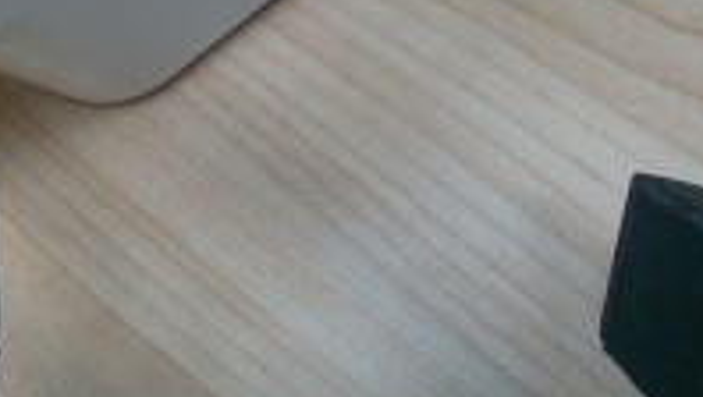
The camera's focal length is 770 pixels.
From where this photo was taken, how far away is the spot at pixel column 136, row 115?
14.6 centimeters.
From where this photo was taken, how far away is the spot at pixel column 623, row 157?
14.5 centimeters.
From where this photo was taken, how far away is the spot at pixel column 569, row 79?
15.5 centimeters.
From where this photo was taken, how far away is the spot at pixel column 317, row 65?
15.5 centimeters.
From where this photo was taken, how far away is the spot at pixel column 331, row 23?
16.2 centimeters.
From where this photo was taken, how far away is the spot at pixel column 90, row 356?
11.9 centimeters.
